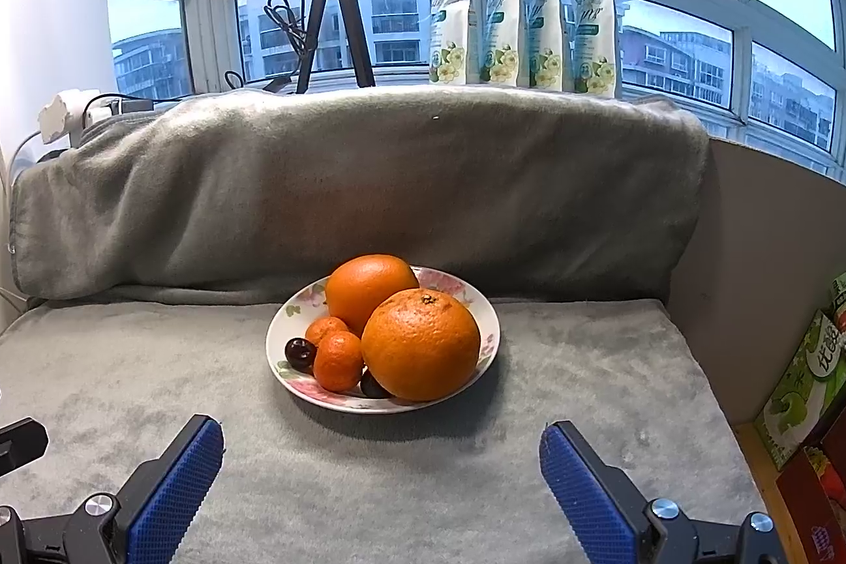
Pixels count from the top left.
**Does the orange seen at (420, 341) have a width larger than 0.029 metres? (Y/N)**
Y

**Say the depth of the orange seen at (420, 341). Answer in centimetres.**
22.7 centimetres

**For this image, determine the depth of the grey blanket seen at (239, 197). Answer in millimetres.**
339 millimetres

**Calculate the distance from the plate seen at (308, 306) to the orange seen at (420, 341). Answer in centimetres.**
15.4 centimetres

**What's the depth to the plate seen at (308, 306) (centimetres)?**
35.3 centimetres

